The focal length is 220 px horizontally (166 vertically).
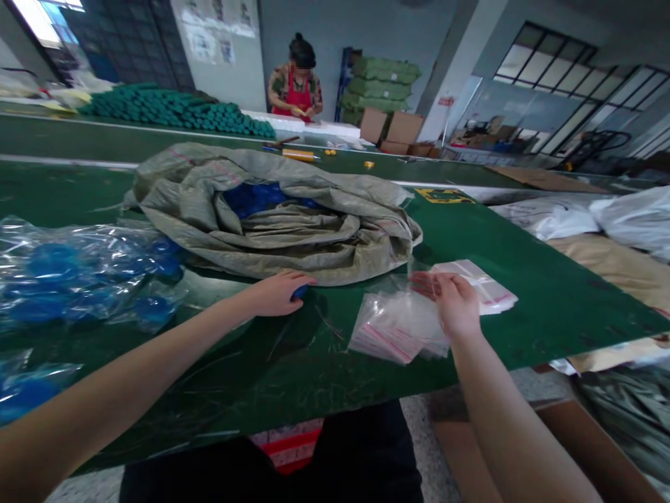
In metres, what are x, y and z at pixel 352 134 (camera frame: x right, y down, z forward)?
(0.164, -1.395, 1.972)

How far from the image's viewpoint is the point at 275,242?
0.525 metres

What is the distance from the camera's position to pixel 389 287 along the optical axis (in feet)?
1.595

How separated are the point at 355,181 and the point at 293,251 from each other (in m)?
0.510

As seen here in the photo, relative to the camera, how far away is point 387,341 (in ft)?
1.237

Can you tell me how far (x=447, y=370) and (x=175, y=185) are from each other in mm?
771

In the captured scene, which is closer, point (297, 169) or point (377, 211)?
point (377, 211)

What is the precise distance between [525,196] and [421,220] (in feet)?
3.489

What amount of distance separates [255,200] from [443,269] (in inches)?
24.02

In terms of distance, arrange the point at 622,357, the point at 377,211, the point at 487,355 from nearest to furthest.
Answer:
the point at 487,355
the point at 377,211
the point at 622,357

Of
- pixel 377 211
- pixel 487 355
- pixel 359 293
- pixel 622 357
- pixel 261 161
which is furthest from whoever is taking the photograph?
pixel 622 357

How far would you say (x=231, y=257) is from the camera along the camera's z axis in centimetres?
45.5

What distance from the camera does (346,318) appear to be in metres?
0.410

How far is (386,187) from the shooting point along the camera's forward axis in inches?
32.50

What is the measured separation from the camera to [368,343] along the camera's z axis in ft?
1.218

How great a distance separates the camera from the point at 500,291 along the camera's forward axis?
0.449 m

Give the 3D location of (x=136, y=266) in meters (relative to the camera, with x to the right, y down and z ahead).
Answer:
(-0.368, 0.037, 0.426)

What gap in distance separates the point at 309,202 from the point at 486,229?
669mm

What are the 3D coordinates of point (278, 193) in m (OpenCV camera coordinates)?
(-0.187, -0.255, 0.744)

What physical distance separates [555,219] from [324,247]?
3.717 ft

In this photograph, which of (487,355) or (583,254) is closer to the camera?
(487,355)

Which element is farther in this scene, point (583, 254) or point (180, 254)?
point (583, 254)

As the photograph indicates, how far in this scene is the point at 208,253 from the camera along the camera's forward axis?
1.497 feet
